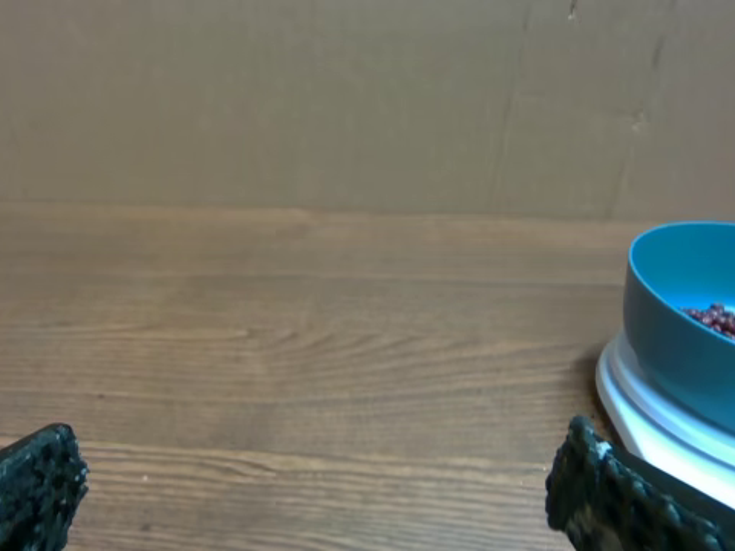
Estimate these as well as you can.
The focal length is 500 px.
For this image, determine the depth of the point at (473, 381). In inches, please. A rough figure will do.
14 in.
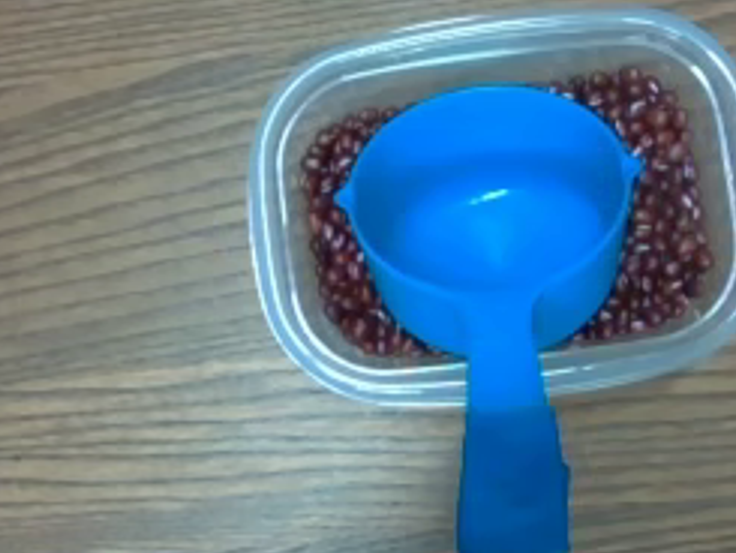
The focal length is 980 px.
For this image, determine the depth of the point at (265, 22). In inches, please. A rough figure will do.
15 in.
